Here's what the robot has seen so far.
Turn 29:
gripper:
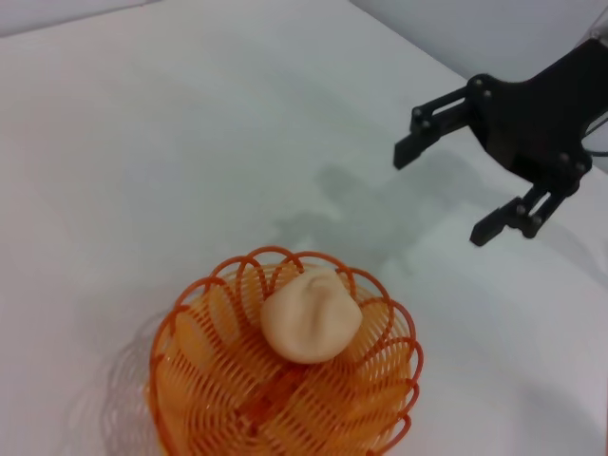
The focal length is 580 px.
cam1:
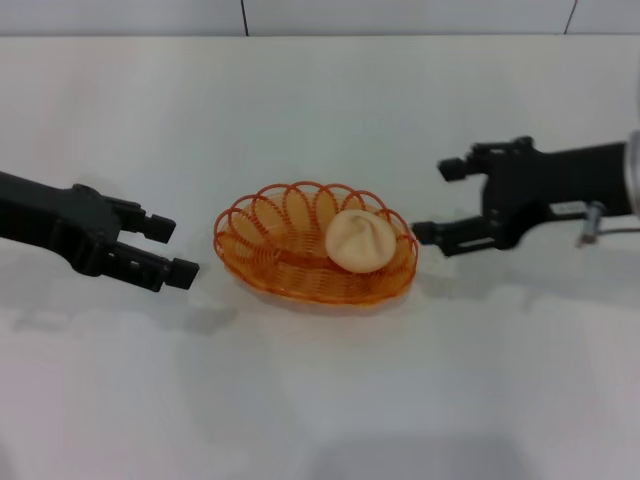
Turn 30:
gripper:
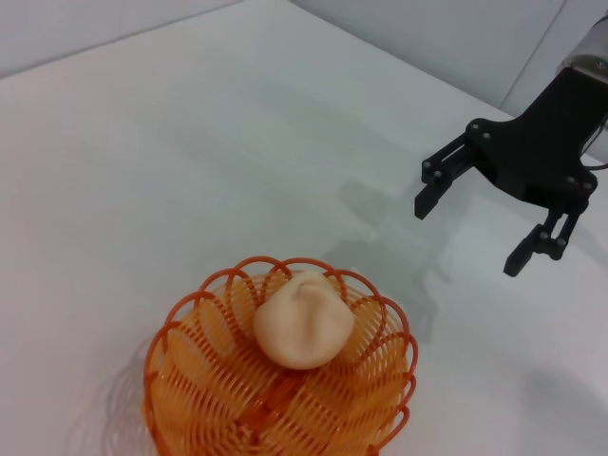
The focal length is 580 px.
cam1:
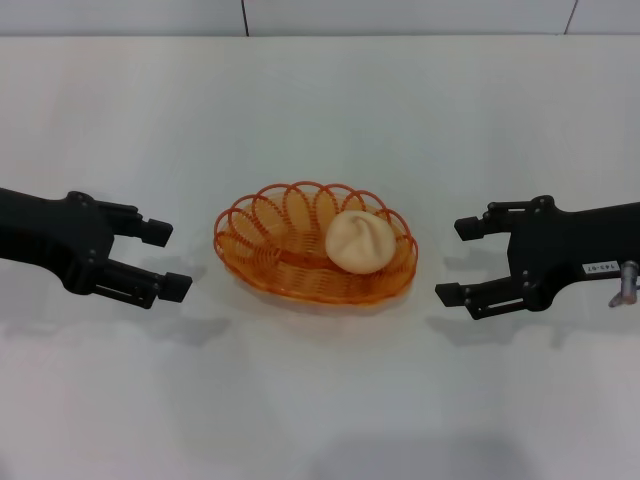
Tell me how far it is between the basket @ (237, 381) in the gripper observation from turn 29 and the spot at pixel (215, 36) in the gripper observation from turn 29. 423 mm
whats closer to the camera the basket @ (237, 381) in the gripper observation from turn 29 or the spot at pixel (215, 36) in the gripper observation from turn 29 the basket @ (237, 381) in the gripper observation from turn 29
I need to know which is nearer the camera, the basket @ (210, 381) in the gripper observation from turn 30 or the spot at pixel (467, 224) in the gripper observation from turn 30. the basket @ (210, 381) in the gripper observation from turn 30
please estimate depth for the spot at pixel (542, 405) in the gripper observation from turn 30 435 mm
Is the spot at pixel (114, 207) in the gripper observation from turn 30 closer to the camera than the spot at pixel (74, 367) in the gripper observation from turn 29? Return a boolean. false
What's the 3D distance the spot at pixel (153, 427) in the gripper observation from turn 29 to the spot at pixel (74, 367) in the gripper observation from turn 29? 52 mm
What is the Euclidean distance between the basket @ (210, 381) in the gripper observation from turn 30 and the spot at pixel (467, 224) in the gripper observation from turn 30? 347 mm
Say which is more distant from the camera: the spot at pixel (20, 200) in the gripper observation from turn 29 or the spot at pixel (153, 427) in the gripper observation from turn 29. the spot at pixel (20, 200) in the gripper observation from turn 29
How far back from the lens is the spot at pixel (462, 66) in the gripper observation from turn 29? 891 mm
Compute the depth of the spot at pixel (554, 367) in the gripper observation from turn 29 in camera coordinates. 491 mm
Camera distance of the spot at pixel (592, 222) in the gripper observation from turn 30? 713 mm
